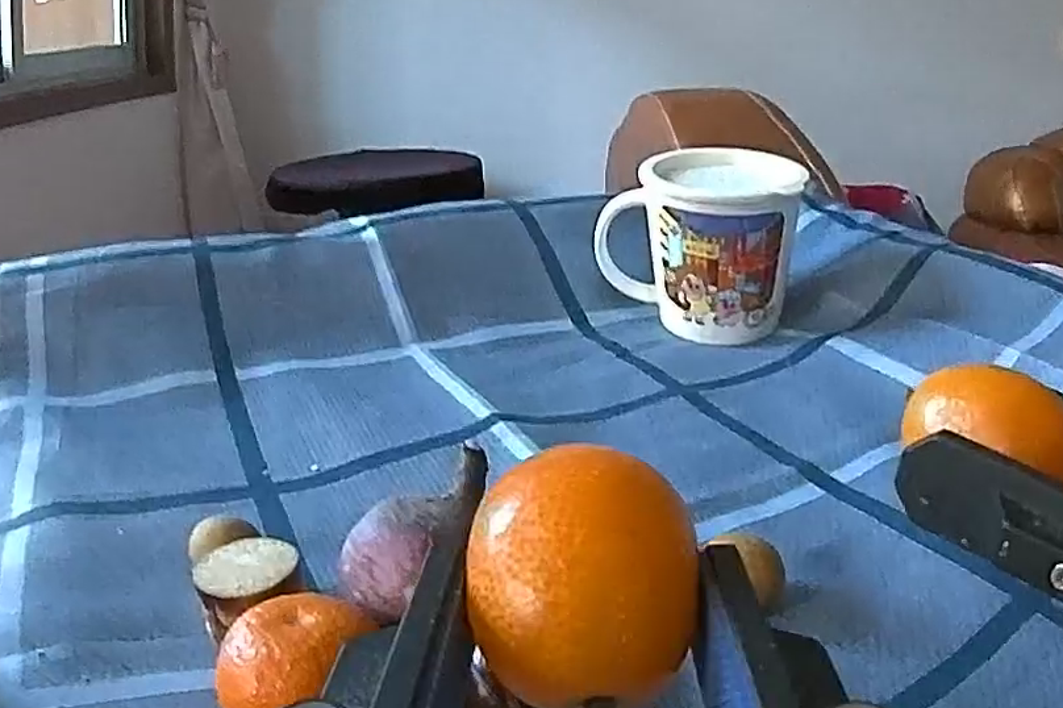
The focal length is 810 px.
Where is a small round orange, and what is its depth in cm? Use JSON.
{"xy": [1001, 409], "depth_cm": 13.9}
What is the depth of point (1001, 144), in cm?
247.3
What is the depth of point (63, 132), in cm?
165.2
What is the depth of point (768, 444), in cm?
35.4
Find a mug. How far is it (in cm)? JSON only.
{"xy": [724, 208], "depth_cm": 42.4}
